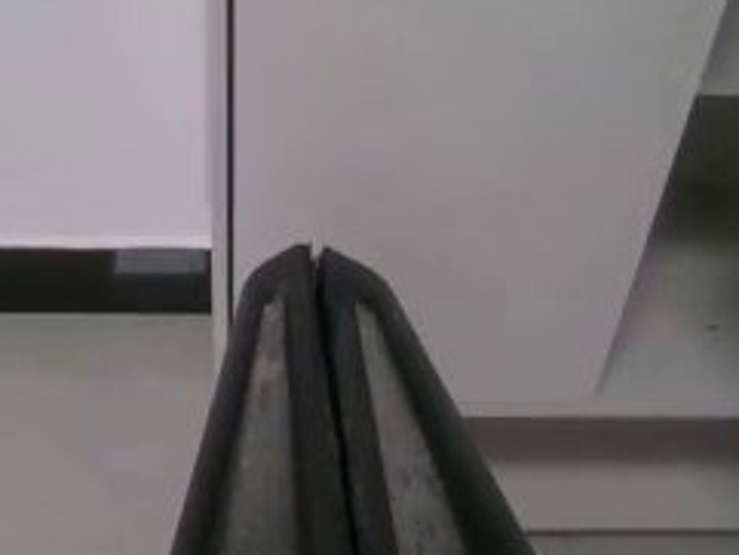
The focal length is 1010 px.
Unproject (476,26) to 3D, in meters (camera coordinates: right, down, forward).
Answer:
(0.047, -0.115, 0.472)

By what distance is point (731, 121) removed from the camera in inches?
32.18

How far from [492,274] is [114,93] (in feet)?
1.100

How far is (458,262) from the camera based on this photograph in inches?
21.91

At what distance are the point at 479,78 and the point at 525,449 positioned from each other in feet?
1.151

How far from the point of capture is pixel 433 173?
1.702 feet

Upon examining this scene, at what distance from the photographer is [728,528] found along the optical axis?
75.7cm

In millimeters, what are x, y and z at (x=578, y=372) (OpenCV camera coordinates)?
(123, 58, 624)

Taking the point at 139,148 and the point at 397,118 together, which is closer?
the point at 397,118

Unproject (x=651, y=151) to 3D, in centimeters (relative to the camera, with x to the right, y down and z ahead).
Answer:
(14.0, -6.3, 53.0)

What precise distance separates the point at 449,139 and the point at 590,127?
7.0cm

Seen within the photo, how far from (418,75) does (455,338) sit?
0.570 feet

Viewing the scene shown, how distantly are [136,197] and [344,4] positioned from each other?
38.1 centimetres

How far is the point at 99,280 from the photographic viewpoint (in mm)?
814

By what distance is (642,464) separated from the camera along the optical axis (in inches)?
30.11

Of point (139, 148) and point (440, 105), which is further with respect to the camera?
point (139, 148)

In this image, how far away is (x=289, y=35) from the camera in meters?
0.459

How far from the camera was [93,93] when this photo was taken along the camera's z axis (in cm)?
72.9

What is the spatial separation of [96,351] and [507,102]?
17.42 inches

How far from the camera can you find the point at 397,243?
0.542 m
